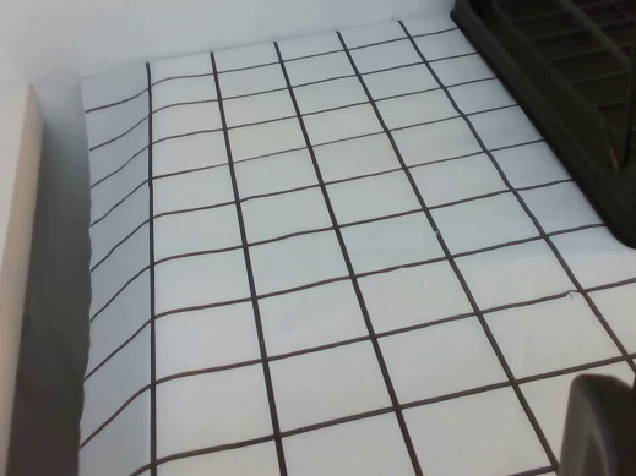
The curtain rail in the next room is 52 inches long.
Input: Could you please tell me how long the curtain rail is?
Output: 52 inches
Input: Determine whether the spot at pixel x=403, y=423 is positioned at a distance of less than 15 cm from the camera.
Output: No.
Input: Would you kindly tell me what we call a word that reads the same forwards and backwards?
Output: A palindrome
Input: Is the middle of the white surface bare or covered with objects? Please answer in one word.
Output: Bare
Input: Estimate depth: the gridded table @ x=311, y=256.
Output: 36.4 cm.
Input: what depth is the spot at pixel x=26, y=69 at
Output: 53.4 cm.
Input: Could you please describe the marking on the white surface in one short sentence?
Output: The white surface is marked with a grid of dark lines.
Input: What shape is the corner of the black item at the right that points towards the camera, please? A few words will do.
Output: A rounded corner
